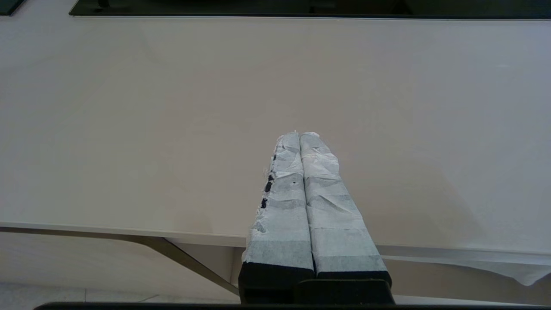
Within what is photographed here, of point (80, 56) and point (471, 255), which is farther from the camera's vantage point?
point (80, 56)

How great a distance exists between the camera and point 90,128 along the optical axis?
27.6 cm

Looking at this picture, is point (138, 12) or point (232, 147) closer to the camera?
point (232, 147)

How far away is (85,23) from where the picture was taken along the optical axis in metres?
0.365

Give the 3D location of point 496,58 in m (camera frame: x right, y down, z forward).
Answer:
(0.246, -0.112, 0.309)

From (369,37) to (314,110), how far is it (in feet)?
0.439

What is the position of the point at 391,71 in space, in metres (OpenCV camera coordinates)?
(0.126, -0.095, 0.304)

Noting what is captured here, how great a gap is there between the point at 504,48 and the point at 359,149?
230 millimetres

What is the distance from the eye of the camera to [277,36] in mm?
340

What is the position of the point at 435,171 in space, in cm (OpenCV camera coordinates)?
(13.8, 1.1, 24.0)

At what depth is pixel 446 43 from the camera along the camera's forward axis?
324 millimetres

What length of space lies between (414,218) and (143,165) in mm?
235

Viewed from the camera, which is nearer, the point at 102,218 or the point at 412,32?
the point at 102,218

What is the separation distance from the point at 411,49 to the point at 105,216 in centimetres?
35.6

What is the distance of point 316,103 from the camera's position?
28.4 cm

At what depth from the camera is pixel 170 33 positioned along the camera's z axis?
34.9 centimetres

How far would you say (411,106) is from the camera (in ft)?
0.914

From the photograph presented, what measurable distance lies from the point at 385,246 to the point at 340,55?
8.42 inches

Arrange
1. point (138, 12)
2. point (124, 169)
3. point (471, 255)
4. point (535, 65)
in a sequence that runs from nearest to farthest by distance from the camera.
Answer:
point (471, 255) → point (124, 169) → point (535, 65) → point (138, 12)

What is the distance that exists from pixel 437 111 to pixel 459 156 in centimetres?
5.2

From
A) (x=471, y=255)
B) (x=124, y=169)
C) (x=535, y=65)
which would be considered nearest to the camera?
(x=471, y=255)

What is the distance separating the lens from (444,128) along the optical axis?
263 mm

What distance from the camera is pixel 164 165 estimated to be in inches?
9.92
